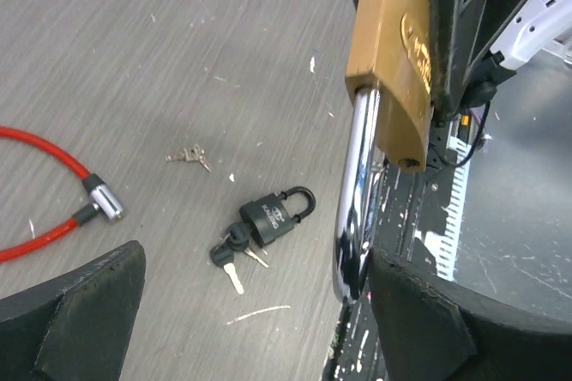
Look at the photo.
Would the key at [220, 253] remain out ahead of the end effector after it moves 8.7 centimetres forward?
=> Yes.
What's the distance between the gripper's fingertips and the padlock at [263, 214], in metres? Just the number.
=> 0.302
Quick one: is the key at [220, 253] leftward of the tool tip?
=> Yes.
